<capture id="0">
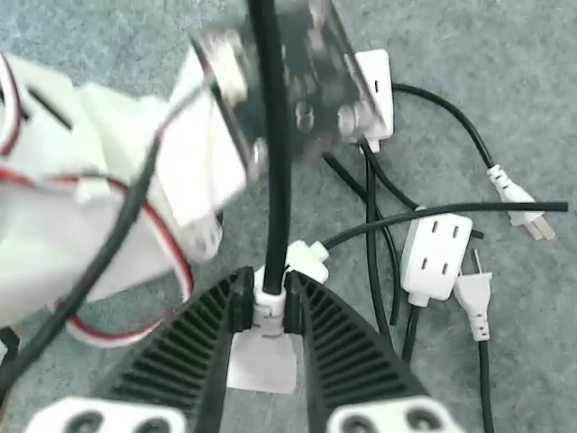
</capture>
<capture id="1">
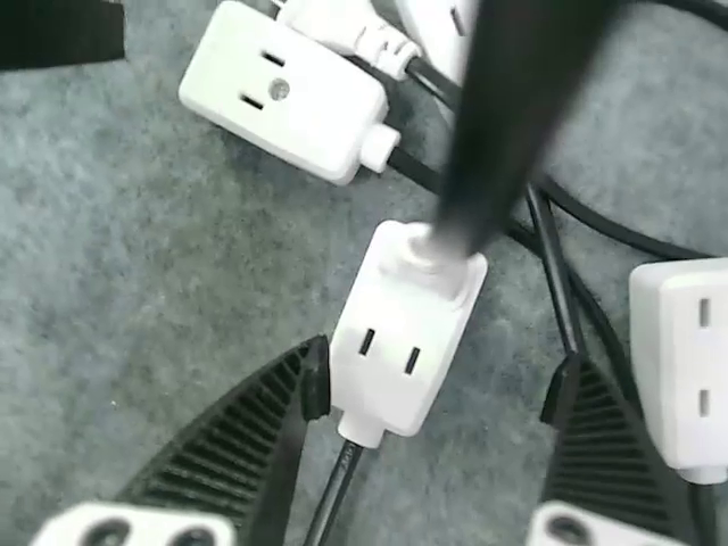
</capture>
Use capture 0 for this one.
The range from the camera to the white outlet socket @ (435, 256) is 9.1 inches.
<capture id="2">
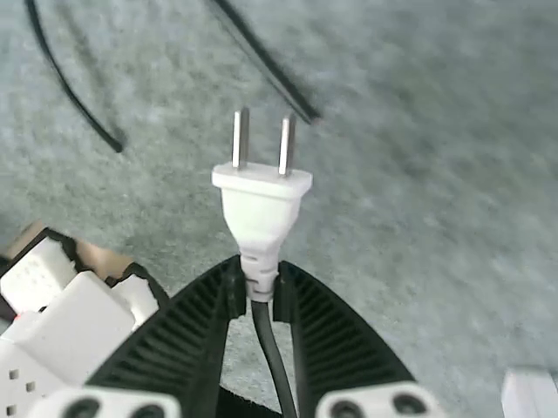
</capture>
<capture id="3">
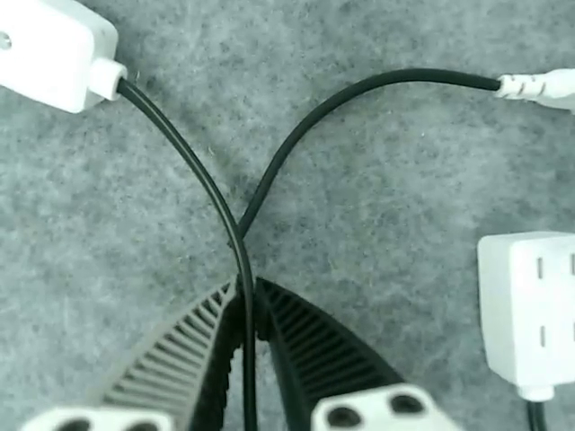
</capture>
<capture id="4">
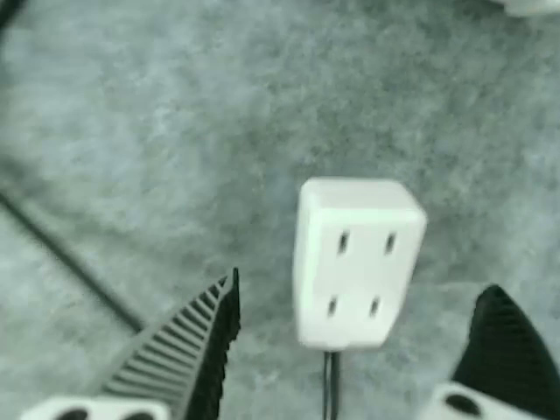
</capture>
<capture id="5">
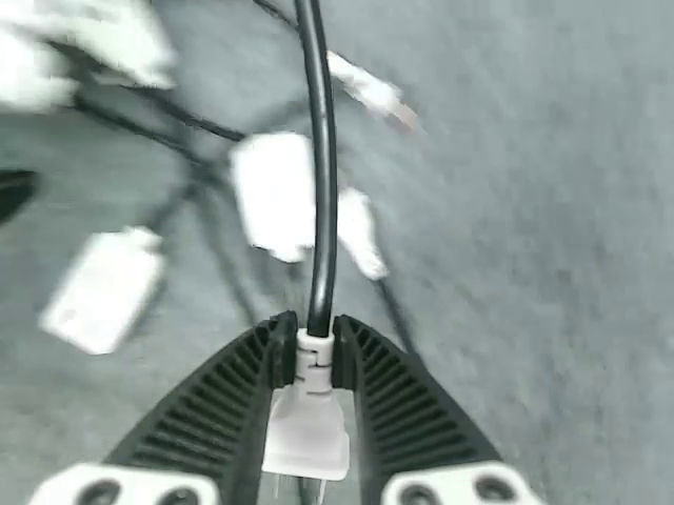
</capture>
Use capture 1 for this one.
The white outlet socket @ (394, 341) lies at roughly 5.1 inches from the camera.
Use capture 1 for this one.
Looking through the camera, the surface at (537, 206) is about 5.4 inches away.
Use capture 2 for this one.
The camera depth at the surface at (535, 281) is 6.9 inches.
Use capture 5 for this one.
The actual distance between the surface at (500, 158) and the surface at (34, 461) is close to 10.6 inches.
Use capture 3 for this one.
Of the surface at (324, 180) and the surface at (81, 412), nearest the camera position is the surface at (81, 412).
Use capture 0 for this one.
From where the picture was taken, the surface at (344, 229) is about 9.8 inches away.
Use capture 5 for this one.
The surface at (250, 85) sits 8.9 inches from the camera.
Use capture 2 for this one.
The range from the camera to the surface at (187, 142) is 6.9 inches.
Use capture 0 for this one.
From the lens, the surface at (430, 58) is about 10.4 inches away.
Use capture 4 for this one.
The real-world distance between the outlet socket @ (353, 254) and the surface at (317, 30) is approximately 2.3 inches.
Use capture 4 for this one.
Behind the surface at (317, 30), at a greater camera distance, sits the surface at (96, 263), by 0.8 inches.
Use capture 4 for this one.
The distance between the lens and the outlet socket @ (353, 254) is 3.9 inches.
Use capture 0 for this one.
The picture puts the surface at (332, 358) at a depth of 3.7 inches.
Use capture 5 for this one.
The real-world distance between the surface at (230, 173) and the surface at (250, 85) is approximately 1.7 inches.
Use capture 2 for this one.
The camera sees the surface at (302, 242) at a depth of 7.6 inches.
